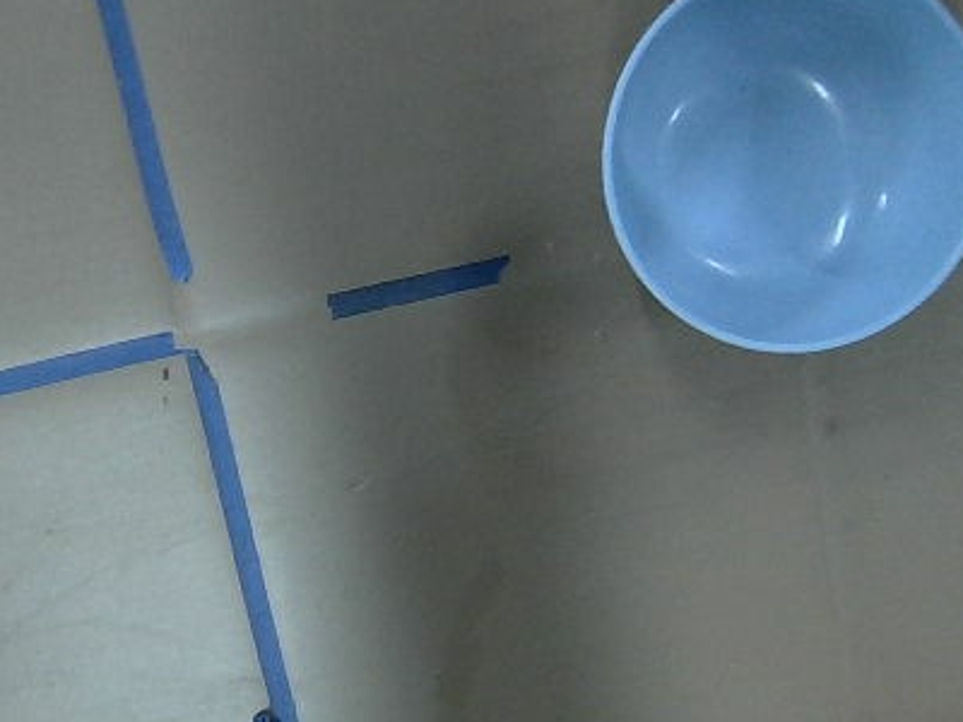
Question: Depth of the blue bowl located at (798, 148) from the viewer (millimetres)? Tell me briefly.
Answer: 426 mm, roughly.

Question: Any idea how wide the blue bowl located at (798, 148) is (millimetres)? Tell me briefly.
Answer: Close to 133 mm.

